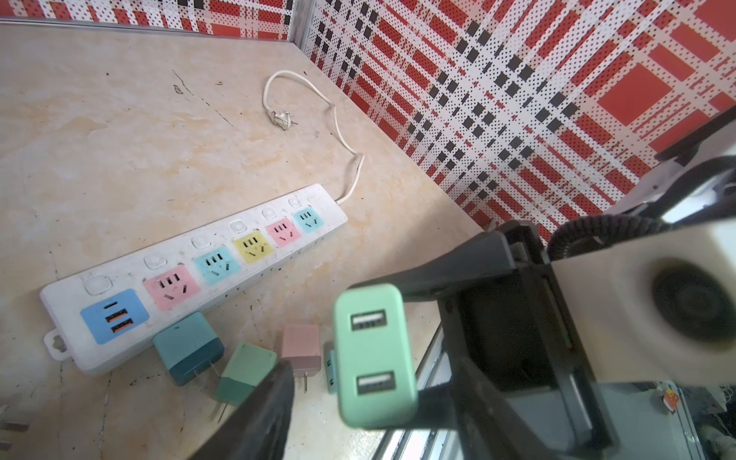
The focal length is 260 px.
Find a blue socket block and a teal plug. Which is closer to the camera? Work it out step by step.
Blue socket block: at (116, 313), depth ≈ 21.9 cm
Teal plug: at (377, 382), depth ≈ 8.8 cm
Compare the depths: 8.8 < 21.9
Answer: teal plug
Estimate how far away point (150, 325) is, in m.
0.223
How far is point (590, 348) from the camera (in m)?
0.112
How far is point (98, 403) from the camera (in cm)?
20.6
